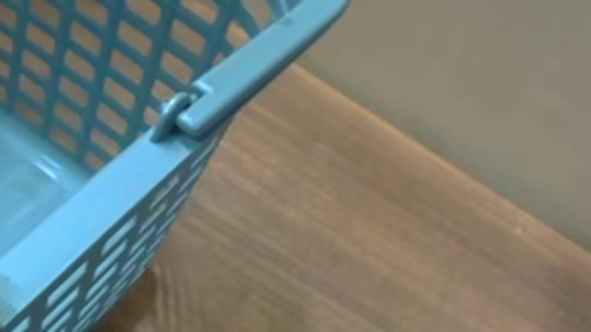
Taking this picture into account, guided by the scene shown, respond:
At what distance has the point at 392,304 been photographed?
576 millimetres

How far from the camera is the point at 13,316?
0.165 metres

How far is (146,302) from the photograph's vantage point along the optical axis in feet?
1.600

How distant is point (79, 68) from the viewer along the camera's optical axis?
46.7 centimetres

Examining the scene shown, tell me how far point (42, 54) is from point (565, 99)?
1.551 feet

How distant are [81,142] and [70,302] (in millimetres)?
218

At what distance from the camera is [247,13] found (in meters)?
0.370

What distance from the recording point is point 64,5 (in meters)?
0.430

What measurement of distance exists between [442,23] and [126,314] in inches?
16.07

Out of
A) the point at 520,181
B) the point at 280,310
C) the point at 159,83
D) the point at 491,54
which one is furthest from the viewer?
the point at 520,181

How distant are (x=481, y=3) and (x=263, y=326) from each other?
1.173 ft

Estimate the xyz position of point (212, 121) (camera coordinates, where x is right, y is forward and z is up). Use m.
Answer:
(-0.029, 0.228, 0.015)

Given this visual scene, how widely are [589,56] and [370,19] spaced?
202mm

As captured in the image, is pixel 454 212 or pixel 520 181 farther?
pixel 520 181

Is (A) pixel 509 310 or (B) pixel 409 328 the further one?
(A) pixel 509 310

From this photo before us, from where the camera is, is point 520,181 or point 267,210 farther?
point 520,181

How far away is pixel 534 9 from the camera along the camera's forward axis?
0.631 m

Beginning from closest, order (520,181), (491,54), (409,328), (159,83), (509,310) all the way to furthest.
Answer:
(159,83) → (409,328) → (509,310) → (491,54) → (520,181)

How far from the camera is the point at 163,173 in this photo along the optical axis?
0.707 feet

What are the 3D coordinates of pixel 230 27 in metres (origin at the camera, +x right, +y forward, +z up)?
(-0.038, 0.389, 0.078)

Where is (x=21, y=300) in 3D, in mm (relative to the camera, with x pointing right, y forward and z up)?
(-74, 168, -36)

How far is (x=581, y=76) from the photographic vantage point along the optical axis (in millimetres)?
647

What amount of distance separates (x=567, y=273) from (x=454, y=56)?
241 millimetres
